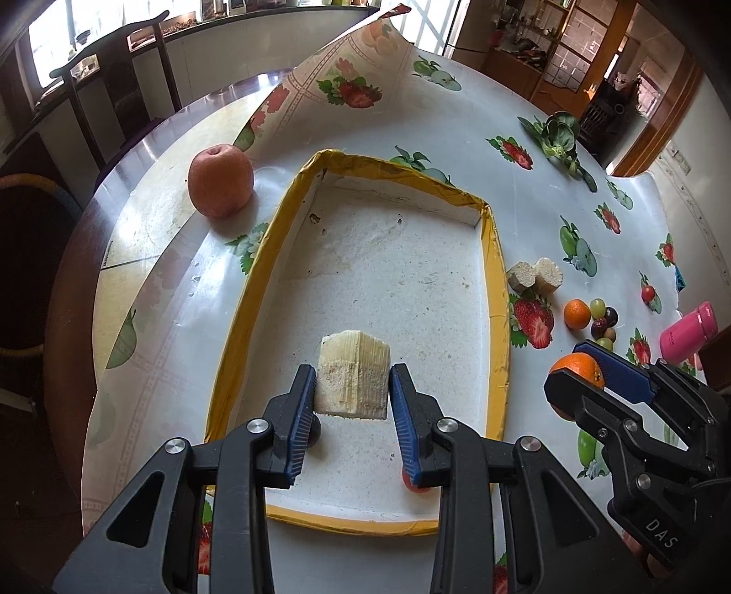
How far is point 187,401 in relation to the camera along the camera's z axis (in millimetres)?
180

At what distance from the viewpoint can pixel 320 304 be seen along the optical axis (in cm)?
22.4

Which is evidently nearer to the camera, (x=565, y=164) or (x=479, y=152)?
(x=479, y=152)

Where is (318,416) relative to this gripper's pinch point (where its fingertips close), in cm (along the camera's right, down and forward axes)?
(-2.3, 4.7, 5.5)

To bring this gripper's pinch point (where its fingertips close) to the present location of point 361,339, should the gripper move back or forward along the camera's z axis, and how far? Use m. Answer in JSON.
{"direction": "back", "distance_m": 0.020}

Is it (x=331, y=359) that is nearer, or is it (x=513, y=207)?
(x=331, y=359)

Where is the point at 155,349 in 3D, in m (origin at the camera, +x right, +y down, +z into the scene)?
(-0.159, 0.040, 0.186)

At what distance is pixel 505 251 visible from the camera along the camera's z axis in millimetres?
282

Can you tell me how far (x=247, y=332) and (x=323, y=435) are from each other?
0.09 metres

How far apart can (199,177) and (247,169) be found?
48mm

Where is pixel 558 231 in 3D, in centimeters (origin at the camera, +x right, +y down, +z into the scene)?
(28.7, -9.5, 30.4)

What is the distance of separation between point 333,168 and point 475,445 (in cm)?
26.0

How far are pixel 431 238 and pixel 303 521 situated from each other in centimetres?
26.1

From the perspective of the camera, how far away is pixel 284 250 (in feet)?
0.74

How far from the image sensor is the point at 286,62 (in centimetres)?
98.8

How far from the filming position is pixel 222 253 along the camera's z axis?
0.24m

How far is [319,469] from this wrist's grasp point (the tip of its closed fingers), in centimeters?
9.4

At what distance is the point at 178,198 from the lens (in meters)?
0.30

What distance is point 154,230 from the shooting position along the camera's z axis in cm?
27.6

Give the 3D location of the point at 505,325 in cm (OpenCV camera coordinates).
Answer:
(12.0, 2.0, 19.6)

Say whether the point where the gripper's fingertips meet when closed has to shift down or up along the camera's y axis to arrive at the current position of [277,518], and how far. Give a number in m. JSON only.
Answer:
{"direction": "down", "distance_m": 0.084}

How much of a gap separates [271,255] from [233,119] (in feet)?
1.25

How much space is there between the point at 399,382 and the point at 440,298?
0.506ft

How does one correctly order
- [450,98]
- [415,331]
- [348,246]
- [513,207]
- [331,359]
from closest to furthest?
1. [331,359]
2. [415,331]
3. [348,246]
4. [513,207]
5. [450,98]

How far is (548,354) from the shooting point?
9.18 inches

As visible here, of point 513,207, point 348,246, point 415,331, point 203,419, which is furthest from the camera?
point 513,207

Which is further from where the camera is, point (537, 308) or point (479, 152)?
point (479, 152)
